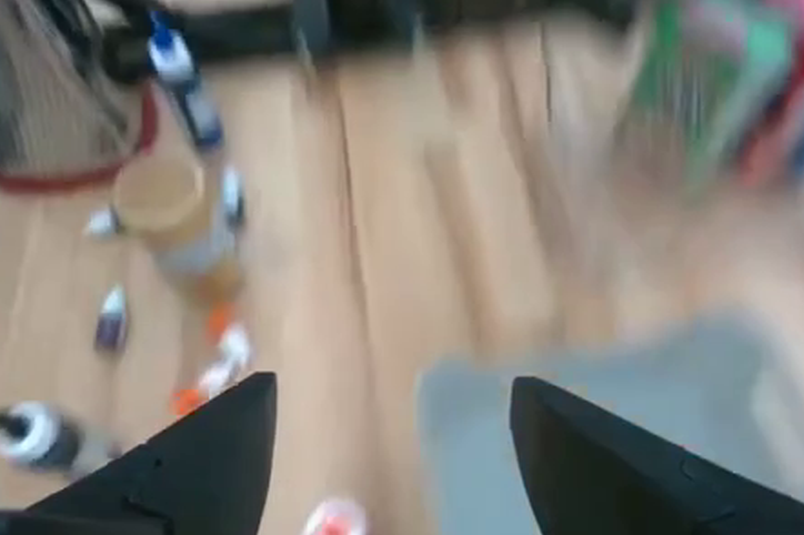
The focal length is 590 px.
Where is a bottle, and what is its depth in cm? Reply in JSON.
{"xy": [170, 57], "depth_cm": 44.6}
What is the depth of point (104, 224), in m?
0.484
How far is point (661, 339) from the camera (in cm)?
39.9
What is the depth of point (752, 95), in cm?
38.4
